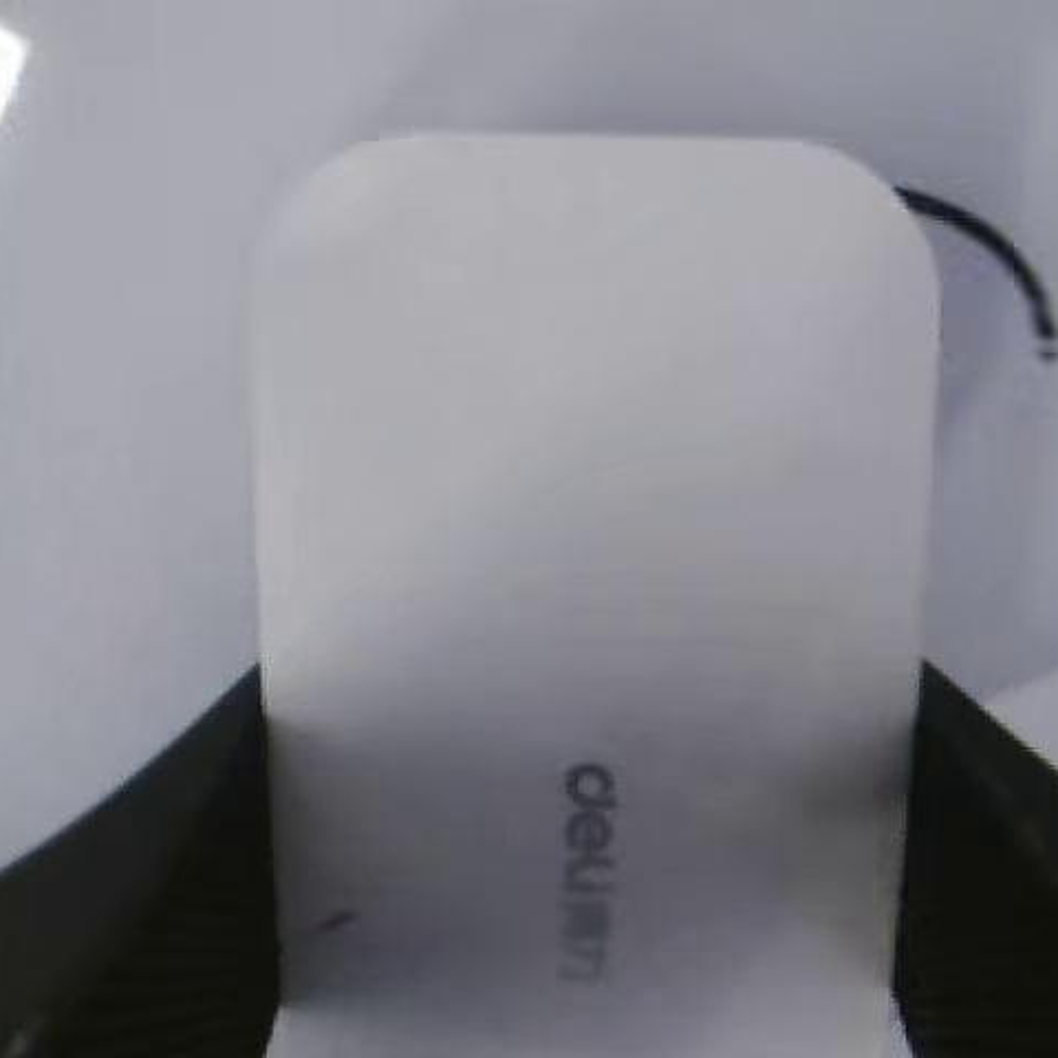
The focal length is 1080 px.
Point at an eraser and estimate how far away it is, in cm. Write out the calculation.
Position in the image: (594, 486)
Edges: (258, 596), (920, 596)
Size in pixels = 920 - 258 = 662 px
Actual size: about 5.8 cm
Distance from the camera = focal length * actual size / size in pixels = 1080 * 5.8 / 662 = 9.5 cm
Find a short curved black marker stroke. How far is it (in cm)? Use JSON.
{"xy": [1008, 254], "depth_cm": 12.9}
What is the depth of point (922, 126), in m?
0.126
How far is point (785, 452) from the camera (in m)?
0.092
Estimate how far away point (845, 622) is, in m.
0.094
